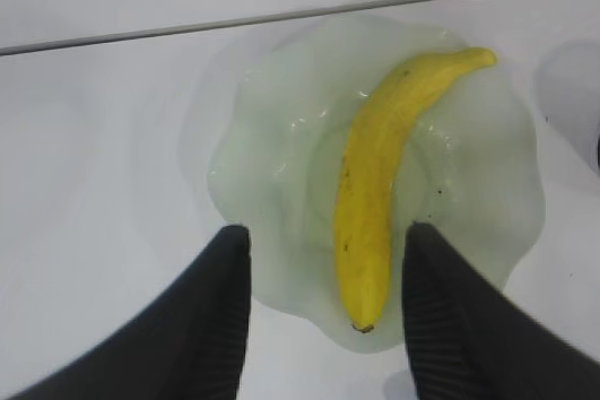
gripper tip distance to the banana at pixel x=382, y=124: 26 cm
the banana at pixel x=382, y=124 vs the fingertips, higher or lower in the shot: higher
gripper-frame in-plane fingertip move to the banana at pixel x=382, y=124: 4 cm right; 7 cm down
